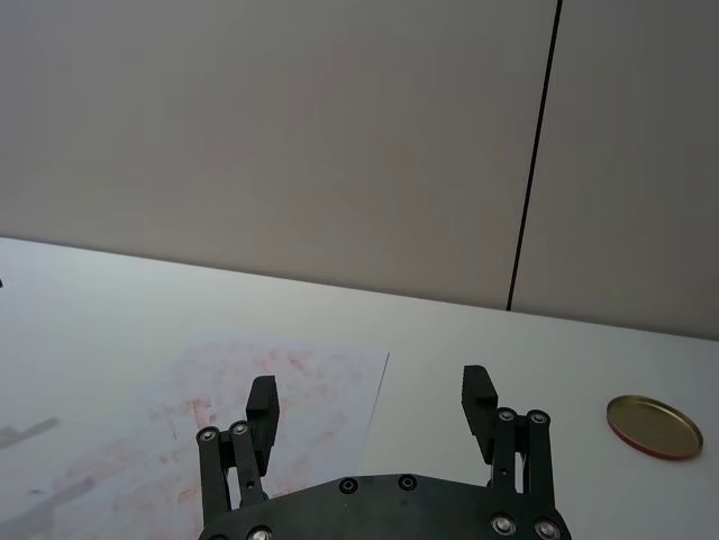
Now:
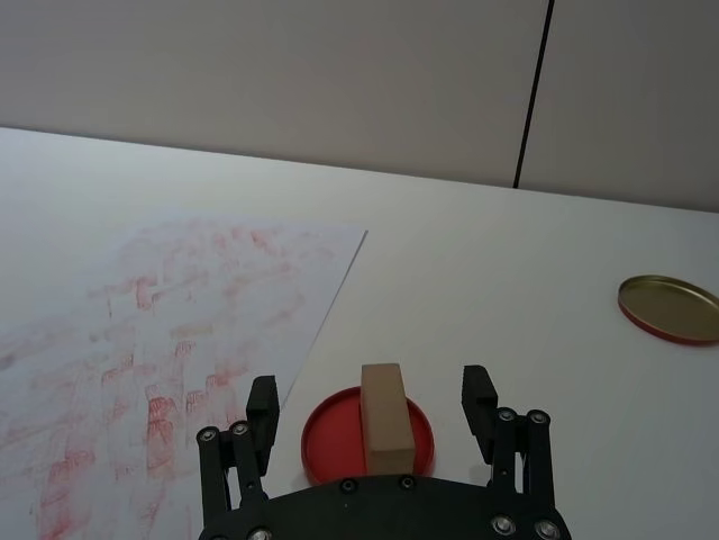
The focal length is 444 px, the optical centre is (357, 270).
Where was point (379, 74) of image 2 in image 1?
[393, 217]
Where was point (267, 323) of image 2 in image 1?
[315, 443]
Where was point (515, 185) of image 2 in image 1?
[508, 307]
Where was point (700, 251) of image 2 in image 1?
[669, 371]
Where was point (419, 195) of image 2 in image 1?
[429, 317]
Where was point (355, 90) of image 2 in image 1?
[373, 228]
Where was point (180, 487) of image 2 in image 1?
out of view
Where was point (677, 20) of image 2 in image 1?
[628, 192]
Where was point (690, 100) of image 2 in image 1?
[645, 247]
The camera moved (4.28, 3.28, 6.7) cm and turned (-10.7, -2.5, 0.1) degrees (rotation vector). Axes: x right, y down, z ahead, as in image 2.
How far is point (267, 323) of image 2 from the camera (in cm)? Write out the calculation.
In image 1: (315, 443)
Lens distortion: small
With the camera's turn undone = (315, 443) rotated by (10.7, 2.5, -0.1) degrees = (336, 353)
Shift in x = 336 - 267 = 69 px
Pixels from centre = 336 - 357 = -21 px
Depth = (focal length * move right - pixels from centre * move ahead) / shift = (444 * 4.28 - (-21) * 6.7) / 69 = (1900.32 - (-140.7)) / 69 = 2041.02 / 69 = 29.6 cm
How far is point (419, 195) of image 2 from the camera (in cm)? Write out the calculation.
In image 1: (429, 317)
Lens distortion: small
With the camera's turn undone = (429, 317) rotated by (10.7, 2.5, -0.1) degrees = (449, 234)
Shift in y = 234 - 195 = 39 px
Pixels from centre = 234 - 270 = -36 px
Depth = (focal length * move down - pixels from centre * move ahead) / shift = (444 * 3.28 - (-36) * 6.7) / 39 = (1456.32 - (-241.2)) / 39 = 1697.52 / 39 = 43.5 cm
